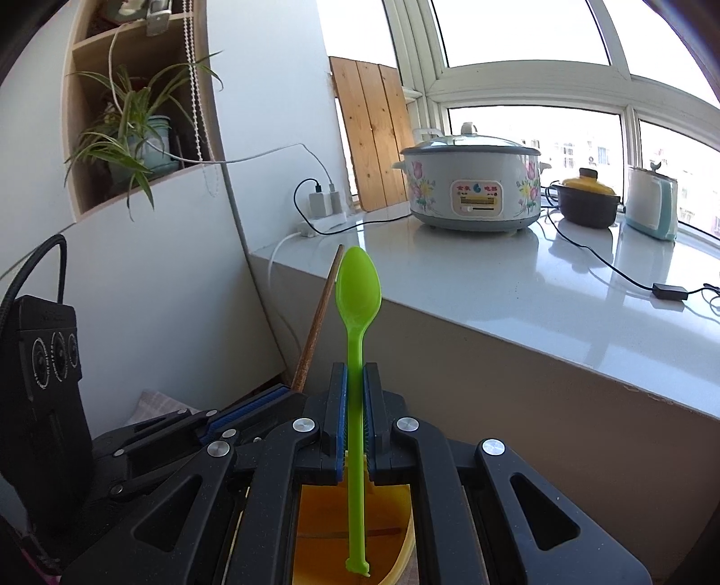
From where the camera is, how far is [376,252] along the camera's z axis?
41.1 cm

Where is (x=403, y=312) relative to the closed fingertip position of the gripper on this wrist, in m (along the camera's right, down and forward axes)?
(0.046, -0.024, 0.139)

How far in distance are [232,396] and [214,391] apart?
0.166ft

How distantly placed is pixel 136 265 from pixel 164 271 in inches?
2.27

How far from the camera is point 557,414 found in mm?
169

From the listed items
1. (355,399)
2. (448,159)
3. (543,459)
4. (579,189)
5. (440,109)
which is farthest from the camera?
(440,109)

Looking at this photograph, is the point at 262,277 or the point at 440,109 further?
the point at 440,109

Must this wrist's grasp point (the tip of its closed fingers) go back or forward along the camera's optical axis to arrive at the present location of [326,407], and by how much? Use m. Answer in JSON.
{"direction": "back", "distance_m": 0.041}

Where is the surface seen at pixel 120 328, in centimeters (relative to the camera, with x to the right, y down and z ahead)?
(-43.8, 5.5, 37.8)

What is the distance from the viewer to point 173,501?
43 millimetres

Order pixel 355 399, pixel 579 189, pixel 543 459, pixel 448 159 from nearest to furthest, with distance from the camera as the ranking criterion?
pixel 355 399 < pixel 543 459 < pixel 448 159 < pixel 579 189

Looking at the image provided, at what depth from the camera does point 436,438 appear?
72mm

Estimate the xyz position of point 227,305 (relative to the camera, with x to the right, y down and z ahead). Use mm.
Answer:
(-264, 13, 532)

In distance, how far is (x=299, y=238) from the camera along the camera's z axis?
21.64 inches

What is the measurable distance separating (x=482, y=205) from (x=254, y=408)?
0.389 metres

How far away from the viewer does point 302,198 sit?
56.1 cm

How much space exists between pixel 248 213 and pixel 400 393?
1.401 feet

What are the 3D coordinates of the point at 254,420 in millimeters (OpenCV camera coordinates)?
(-47, 56, 114)

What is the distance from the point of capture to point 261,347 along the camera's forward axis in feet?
2.016

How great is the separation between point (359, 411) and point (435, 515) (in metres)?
0.065

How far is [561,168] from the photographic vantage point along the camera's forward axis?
612 mm

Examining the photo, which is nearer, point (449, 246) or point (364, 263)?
point (364, 263)

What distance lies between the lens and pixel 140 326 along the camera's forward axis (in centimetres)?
40.8

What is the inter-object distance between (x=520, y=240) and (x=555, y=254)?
0.230ft

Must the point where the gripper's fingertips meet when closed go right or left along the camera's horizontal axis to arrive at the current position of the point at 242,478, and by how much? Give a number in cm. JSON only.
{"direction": "left", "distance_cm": 3.3}

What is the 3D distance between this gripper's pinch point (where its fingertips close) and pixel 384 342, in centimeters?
18.3

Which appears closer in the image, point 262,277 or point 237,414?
point 237,414
